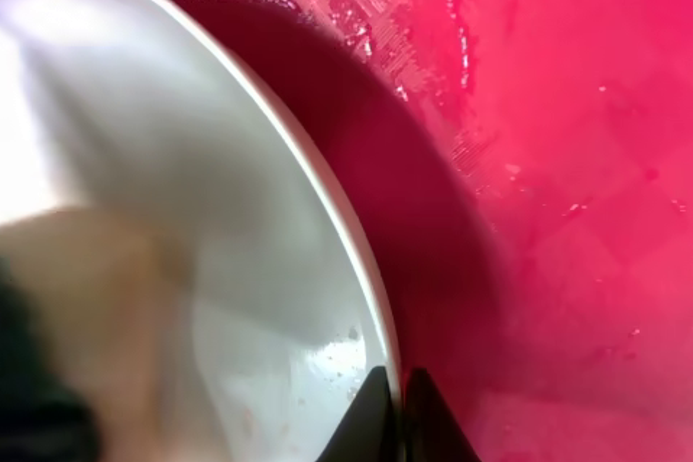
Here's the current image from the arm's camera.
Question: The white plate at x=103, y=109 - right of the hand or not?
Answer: no

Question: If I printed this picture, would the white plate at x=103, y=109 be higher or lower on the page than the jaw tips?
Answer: higher

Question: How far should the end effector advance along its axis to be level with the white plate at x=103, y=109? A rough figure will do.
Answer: ~3 centimeters

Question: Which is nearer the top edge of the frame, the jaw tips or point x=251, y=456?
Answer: the jaw tips

